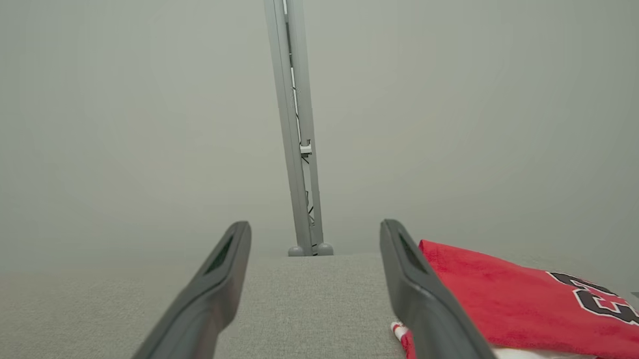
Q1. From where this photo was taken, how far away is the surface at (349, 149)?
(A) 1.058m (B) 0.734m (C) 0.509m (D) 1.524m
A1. B

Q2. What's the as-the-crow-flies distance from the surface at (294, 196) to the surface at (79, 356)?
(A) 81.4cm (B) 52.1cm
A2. B

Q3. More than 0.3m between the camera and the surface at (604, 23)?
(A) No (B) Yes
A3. B

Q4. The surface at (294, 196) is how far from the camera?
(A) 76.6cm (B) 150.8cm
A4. A

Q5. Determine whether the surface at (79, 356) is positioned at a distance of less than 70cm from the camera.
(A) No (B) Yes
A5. B

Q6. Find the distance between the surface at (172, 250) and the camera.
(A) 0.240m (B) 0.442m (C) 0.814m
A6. C

